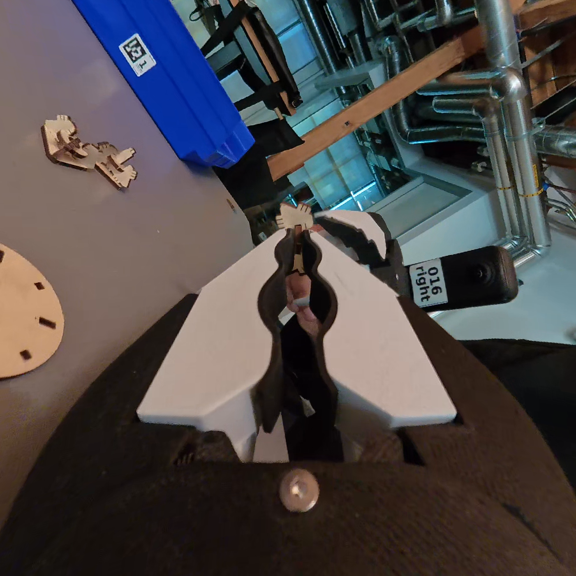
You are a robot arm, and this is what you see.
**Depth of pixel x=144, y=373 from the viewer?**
Roughly 0.076 meters.

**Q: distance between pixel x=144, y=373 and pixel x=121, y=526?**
Roughly 0.031 meters.

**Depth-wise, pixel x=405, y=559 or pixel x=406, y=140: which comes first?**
Pixel x=405, y=559.

